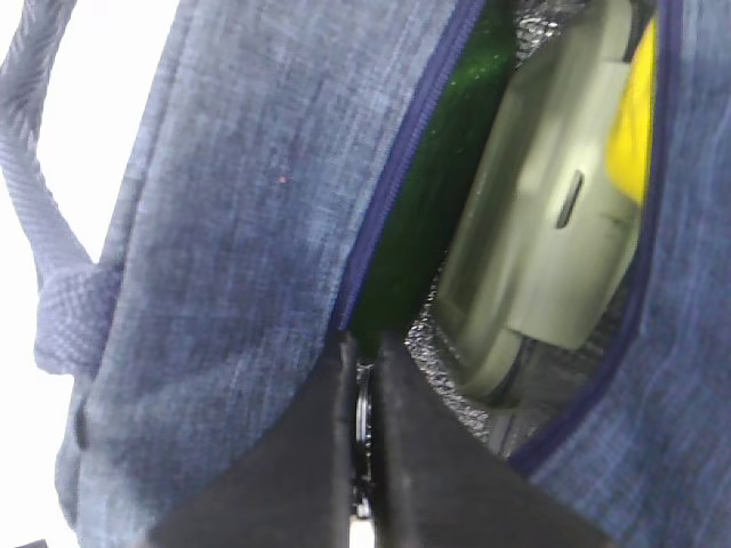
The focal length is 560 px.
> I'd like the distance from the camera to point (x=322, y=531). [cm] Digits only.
6
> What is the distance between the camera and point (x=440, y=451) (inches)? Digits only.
3
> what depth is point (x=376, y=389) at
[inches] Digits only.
4
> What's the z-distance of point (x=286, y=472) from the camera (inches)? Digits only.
3
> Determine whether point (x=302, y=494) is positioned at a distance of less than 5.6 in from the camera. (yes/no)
Yes.
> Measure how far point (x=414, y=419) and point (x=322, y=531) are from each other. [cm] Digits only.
3
